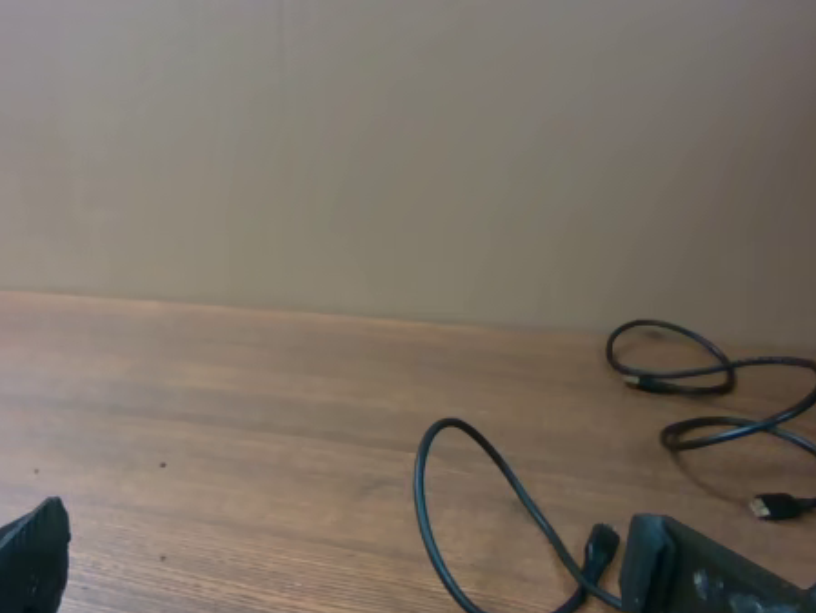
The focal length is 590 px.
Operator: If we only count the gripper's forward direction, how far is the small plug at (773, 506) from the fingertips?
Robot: 0.211m
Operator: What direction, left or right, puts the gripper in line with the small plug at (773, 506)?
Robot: right
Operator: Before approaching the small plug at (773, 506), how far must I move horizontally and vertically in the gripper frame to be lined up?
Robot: right by 0.257m, then down by 0.179m
